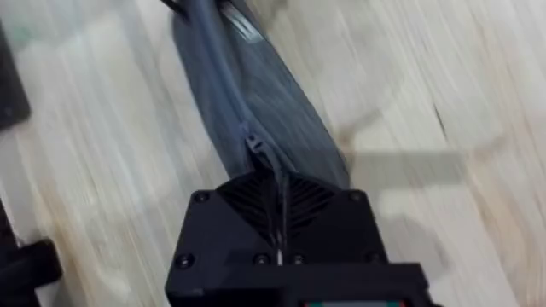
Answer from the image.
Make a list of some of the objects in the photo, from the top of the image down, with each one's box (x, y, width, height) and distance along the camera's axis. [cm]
- black plastic part: [0, 22, 31, 108]; 32.5 cm
- black plastic part: [0, 202, 62, 105]; 31.6 cm

